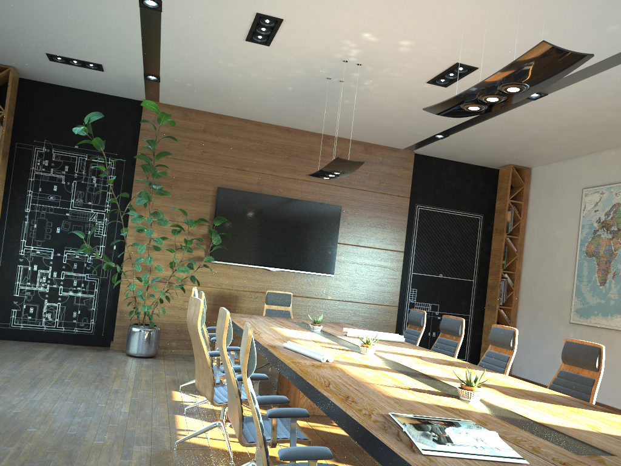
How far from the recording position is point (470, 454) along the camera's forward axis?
1.92m

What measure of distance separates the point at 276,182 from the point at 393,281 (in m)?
2.58

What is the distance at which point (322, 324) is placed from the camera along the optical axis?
6.79 meters

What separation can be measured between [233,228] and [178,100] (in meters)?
2.03

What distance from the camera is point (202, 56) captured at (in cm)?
609

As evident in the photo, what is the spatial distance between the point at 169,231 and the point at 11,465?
16.6 feet

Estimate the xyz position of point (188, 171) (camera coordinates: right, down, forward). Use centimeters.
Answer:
(-185, -131, 817)

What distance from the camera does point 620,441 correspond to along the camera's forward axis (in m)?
2.42

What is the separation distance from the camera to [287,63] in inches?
236

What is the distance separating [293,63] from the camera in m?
5.98

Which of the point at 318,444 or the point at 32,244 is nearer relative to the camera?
the point at 318,444

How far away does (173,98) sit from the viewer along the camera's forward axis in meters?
7.79

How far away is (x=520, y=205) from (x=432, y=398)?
7365 mm

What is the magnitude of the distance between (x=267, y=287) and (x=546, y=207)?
15.8 ft

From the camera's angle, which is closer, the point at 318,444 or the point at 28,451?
the point at 28,451

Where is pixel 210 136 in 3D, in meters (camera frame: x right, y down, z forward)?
(-1.53, -1.86, 8.26)

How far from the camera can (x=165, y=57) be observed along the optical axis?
6.26 m

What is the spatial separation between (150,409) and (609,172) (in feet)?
22.9

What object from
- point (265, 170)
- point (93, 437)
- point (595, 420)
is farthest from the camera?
point (265, 170)

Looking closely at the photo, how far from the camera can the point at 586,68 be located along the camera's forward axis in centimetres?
528

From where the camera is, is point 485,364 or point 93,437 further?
point 485,364

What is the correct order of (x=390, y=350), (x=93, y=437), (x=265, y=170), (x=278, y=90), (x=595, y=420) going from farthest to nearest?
(x=265, y=170), (x=278, y=90), (x=390, y=350), (x=93, y=437), (x=595, y=420)

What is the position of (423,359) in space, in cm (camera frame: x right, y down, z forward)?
(94, 85, 448)
